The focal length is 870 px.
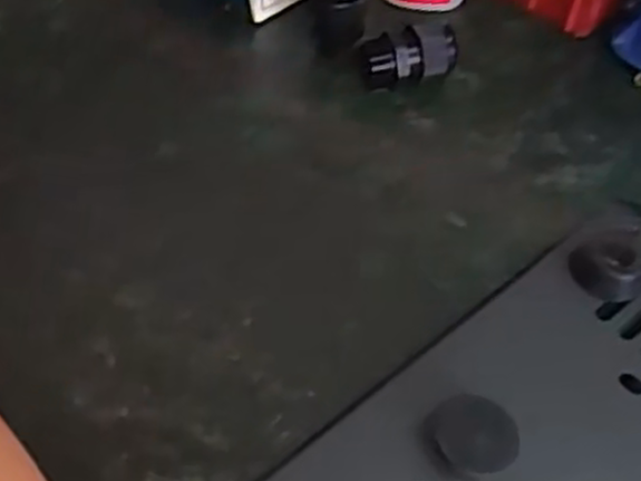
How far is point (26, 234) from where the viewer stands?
359mm

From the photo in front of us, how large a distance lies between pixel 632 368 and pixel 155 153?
213 mm

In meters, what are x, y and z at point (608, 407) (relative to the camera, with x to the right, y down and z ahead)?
(0.097, 0.057, 0.309)

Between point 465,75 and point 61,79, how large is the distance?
7.67 inches

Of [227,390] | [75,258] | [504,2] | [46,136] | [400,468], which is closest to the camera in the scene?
[400,468]

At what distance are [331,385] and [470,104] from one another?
16.0 centimetres

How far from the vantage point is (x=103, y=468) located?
0.30m

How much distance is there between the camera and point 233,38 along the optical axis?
436 mm

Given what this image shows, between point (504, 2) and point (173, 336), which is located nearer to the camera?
point (173, 336)

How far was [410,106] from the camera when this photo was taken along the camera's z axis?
1.326ft

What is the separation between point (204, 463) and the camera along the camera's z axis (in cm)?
30.4

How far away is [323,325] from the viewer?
0.34 meters

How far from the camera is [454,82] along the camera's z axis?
0.41 meters

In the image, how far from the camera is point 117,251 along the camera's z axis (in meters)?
0.36

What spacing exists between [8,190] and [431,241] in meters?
0.18

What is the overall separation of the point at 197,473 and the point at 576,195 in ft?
0.64

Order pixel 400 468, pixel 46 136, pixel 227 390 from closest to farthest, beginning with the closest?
pixel 400 468 → pixel 227 390 → pixel 46 136

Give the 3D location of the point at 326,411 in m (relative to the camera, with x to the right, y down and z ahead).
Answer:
(0.002, 0.062, 0.316)

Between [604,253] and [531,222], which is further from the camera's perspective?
[531,222]

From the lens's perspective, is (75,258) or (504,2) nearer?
(75,258)

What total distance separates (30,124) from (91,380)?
0.14 metres

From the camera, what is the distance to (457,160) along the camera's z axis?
38.7 cm

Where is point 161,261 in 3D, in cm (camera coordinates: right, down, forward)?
(-6.6, 0.9, 35.1)
